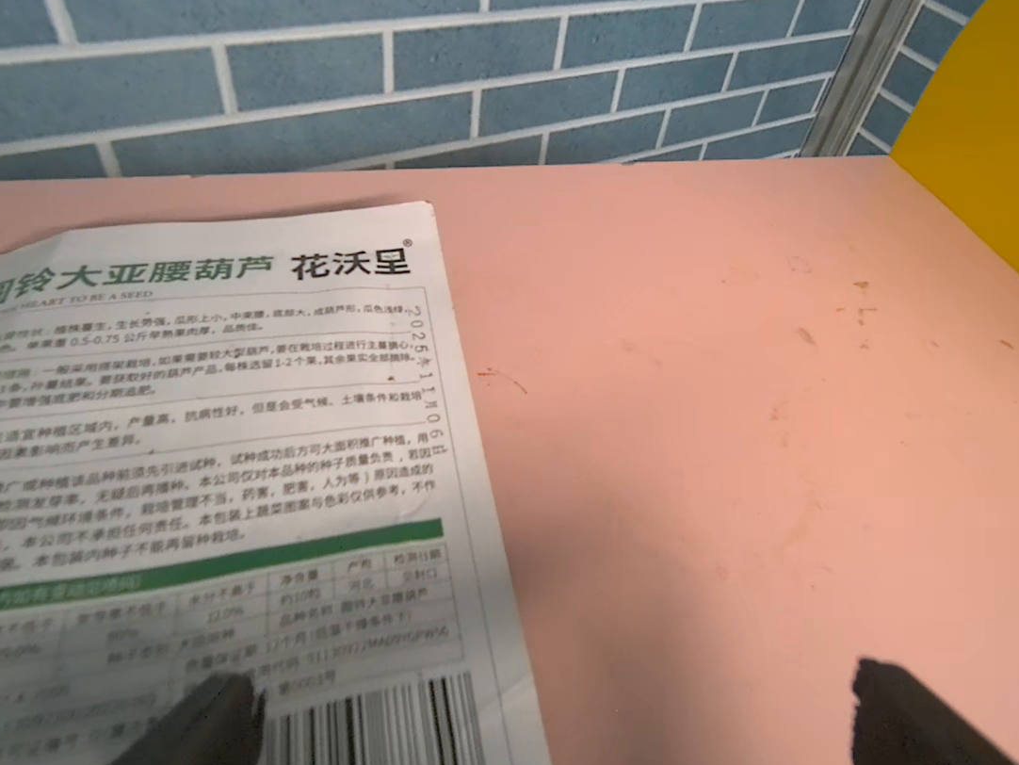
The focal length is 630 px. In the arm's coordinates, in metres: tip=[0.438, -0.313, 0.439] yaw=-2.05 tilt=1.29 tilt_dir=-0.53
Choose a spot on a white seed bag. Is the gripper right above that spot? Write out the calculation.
White seed bag: at (198, 458)
Spot straight below the gripper: (531, 725)
Offset right in the picture: about -0.071 m
Offset up in the picture: about 0.043 m
Picture right, in the arm's axes = (cos(yaw), sin(yaw)) = (cos(-2.05), sin(-2.05)) = (-0.461, -0.887)
Picture up, in the arm's axes = (-sin(yaw), cos(yaw)) = (0.887, -0.461)
Move = offset right * picture right + offset up * picture up = -0.071 * (-0.461, -0.887) + 0.043 * (0.887, -0.461) = (0.071, 0.043) m
New position = tip + move = (0.438, -0.313) + (0.071, 0.043) = (0.509, -0.270) m
Length of the move = sqrt(0.071^2 + 0.043^2) = 0.083 m
Lined up (within 0.02 m)? 0.083 >= 0.02, so no
